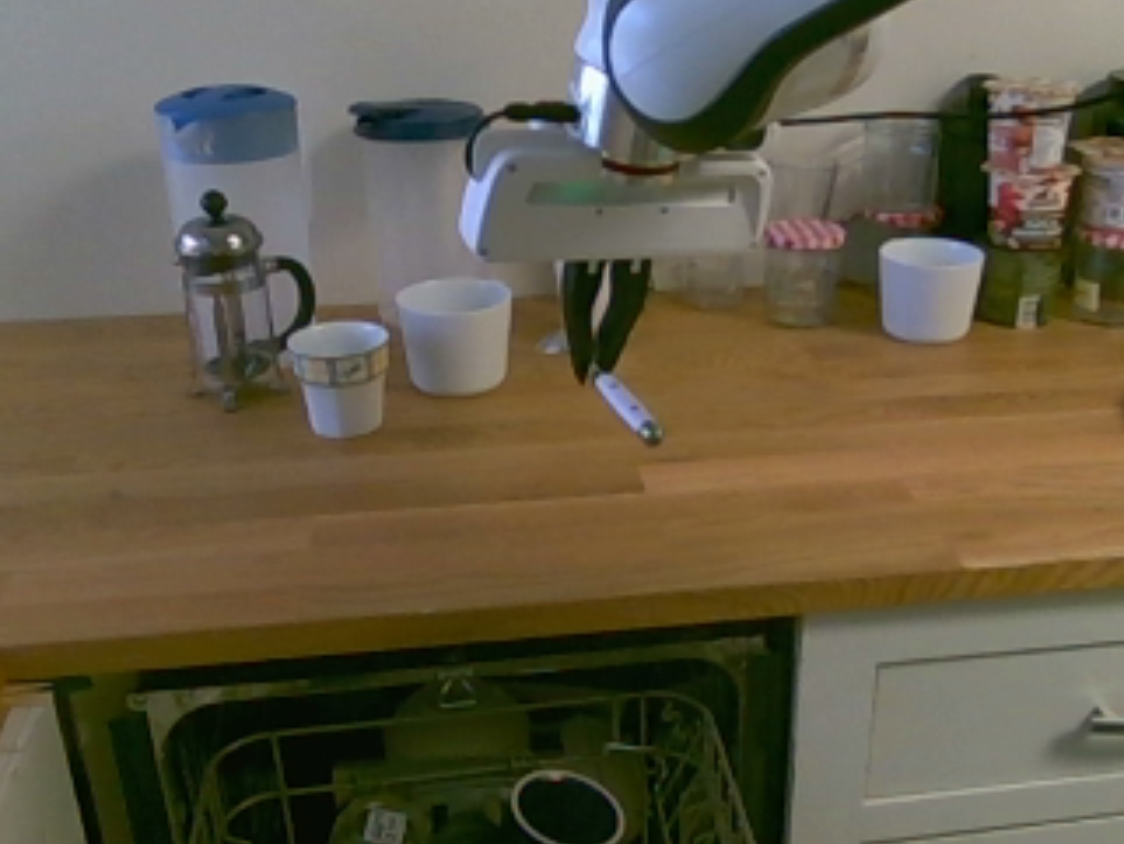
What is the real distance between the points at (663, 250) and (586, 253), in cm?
5.3
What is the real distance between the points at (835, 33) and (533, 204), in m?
0.256
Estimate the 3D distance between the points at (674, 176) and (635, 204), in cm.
2.9
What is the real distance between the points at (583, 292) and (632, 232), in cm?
5.2
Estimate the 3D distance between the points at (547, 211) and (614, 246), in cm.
5.4
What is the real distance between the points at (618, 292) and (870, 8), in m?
0.319
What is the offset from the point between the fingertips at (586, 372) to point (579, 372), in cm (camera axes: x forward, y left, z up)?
-1.7, 0.4, -0.1
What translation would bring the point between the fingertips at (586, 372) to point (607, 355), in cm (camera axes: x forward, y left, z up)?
-1.7, -1.5, 1.1
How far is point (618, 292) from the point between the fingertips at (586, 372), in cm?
7.0
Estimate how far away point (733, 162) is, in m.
0.871
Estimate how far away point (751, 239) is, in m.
0.921
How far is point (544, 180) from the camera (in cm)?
84.3
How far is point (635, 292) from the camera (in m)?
0.921
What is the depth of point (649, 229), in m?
0.888
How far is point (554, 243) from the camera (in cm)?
86.8
